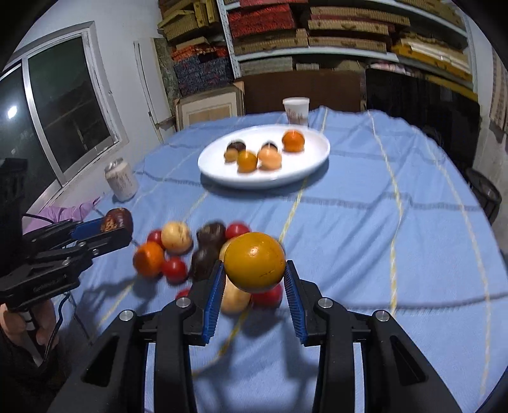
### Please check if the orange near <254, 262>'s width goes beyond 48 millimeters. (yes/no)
No.

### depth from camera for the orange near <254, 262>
10.3 centimeters.

